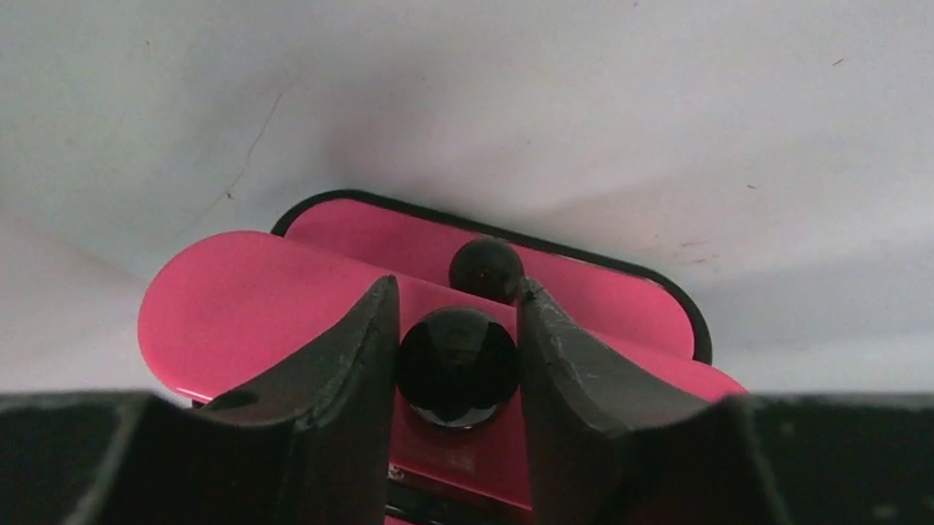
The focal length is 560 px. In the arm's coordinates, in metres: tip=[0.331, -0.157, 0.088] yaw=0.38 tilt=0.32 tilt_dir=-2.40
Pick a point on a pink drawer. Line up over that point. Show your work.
Pink drawer: at (242, 307)
Where the gripper would land: (459, 284)
Offset right in the image ≈ -0.057 m
Offset up in the image ≈ -0.008 m
Image right, in the arm's axes = (cos(yaw), sin(yaw)) = (cos(0.38), sin(0.38)) = (0.929, 0.371)
Image up, in the arm's axes = (-sin(yaw), cos(yaw)) = (-0.371, 0.929)
Move = offset right · image right + offset up · image up = -0.057 · (0.929, 0.371) + (-0.008) · (-0.371, 0.929) = (-0.050, -0.029) m
Goal = tip + move = (0.331, -0.157) + (-0.050, -0.029) = (0.281, -0.186) m
Distance to move = √((-0.050)² + (-0.029)²) = 0.058 m
Already lined up (within 0.02 m)? 0.058 ≥ 0.02, so no
